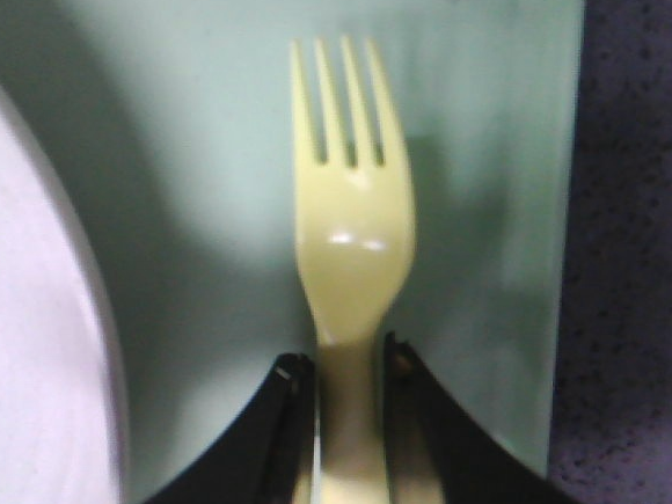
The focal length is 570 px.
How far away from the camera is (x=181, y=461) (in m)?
0.143

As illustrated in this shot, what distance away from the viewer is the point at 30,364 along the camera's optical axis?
0.407 ft

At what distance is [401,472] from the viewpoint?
0.099 metres

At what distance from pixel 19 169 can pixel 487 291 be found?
96 millimetres

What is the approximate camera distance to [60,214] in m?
0.102

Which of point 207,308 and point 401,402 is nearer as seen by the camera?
point 401,402

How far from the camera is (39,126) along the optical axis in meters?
0.126

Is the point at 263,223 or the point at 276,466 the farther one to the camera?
the point at 263,223

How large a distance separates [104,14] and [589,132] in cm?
10.5

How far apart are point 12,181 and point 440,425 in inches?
3.36

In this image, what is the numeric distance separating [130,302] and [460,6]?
0.321 ft

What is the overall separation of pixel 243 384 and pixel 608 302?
0.086m

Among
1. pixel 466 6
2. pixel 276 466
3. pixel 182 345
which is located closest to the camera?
pixel 276 466

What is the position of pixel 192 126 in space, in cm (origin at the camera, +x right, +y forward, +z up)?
(-3.1, 12.4, 2.7)

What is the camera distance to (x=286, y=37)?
4.68 inches

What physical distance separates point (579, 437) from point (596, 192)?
0.190 feet

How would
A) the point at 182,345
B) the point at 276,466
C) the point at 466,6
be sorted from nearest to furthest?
the point at 276,466 → the point at 466,6 → the point at 182,345

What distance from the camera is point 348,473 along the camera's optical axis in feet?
0.373

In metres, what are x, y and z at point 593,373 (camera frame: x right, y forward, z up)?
(0.059, 0.133, -0.028)

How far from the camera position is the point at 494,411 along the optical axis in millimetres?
134

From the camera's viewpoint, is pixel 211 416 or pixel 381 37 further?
pixel 211 416

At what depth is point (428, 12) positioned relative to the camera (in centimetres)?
11.6

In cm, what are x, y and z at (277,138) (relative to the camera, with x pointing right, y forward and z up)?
(-1.3, 12.4, 2.5)
